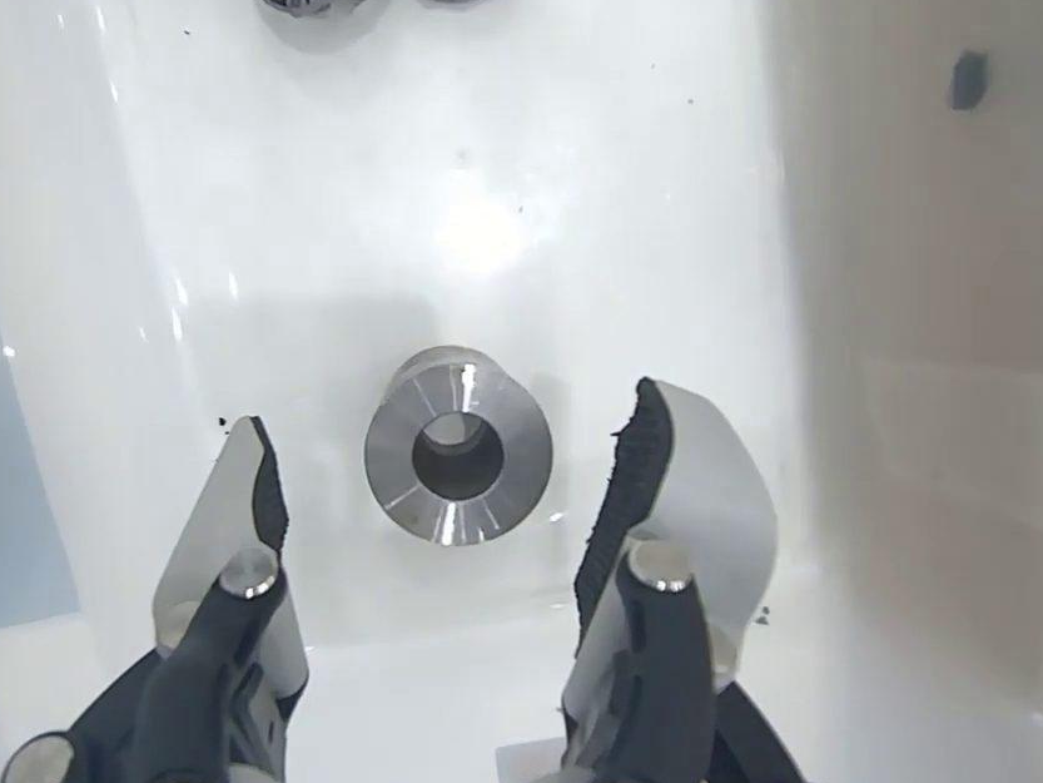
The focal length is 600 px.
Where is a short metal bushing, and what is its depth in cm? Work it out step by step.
Pixel: (457, 462)
Endpoints: (384, 389), (528, 514)
Apparent size = sqrt((528 - 384)^2 + (514 - 389)^2) = 191 px
True size: about 3.8 cm
Depth = focal length * true size / apparent size = 600 * 3.8 / 191 = 11.9 cm
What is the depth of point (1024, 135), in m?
0.092
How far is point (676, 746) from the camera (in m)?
0.065
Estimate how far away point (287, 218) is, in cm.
15.7
